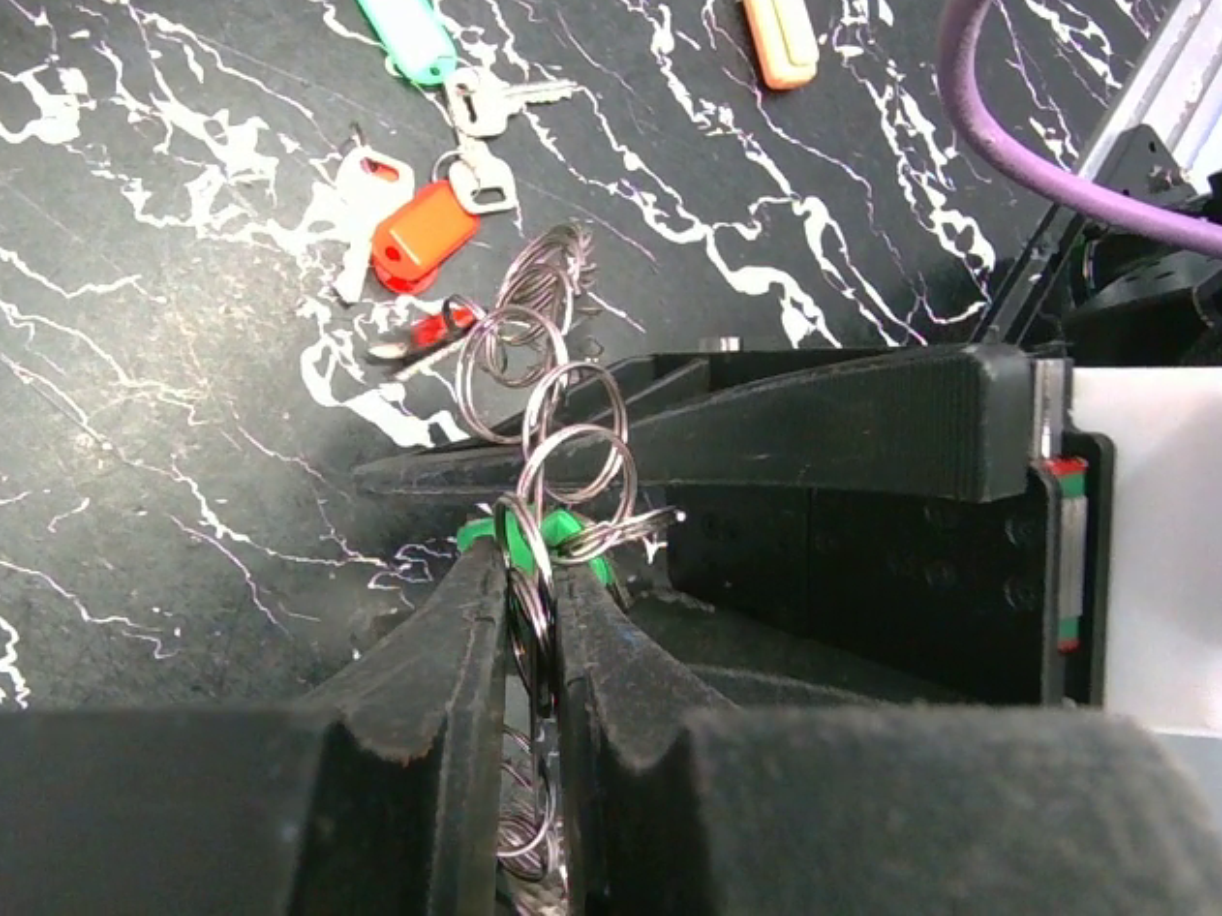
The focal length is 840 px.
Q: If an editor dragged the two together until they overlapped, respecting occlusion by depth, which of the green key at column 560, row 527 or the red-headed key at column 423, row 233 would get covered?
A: the red-headed key
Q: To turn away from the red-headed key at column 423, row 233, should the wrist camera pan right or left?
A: right
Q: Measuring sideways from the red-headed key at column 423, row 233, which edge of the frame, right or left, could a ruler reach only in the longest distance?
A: right
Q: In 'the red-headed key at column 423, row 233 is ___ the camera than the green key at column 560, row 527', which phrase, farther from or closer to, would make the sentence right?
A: farther from
